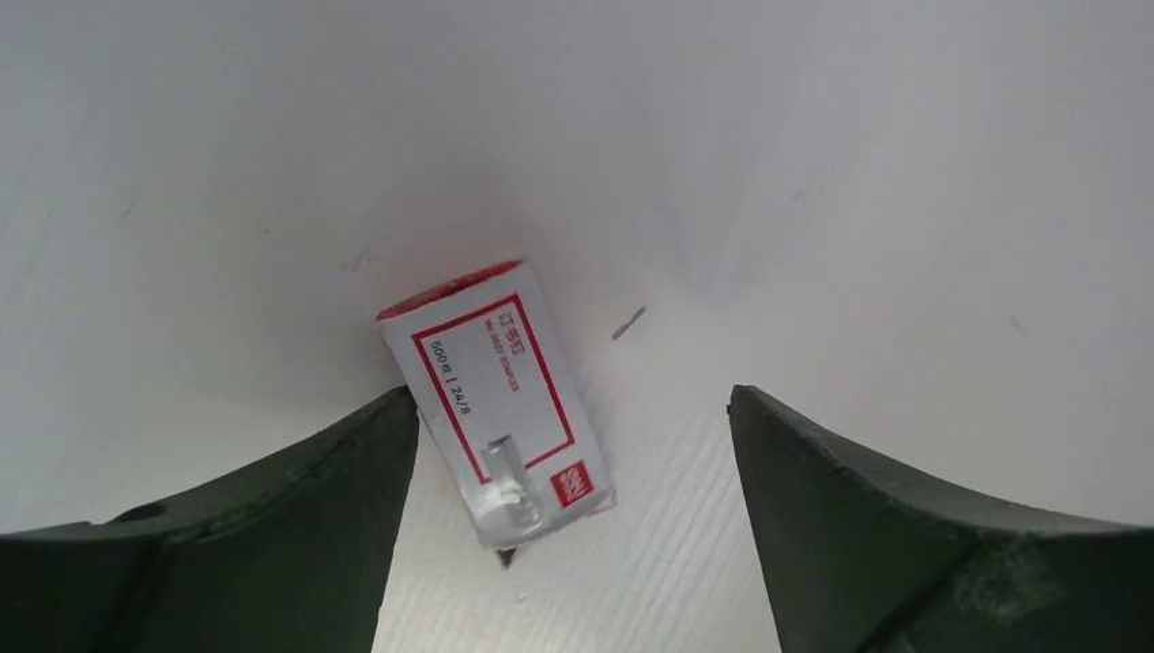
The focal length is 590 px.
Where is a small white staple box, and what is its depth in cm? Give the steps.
Pixel: (470, 339)
Opposite edges: (432, 435), (569, 377)
Size in pixels = sqrt((569 - 432)**2 + (435 - 377)**2) = 149 px
Real size ~ 3.6 cm
Depth = focal length * real size / size in pixels = 590 * 3.6 / 149 = 14.3 cm
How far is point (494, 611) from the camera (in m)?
0.174
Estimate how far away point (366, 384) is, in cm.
14.8
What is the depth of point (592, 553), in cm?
17.8
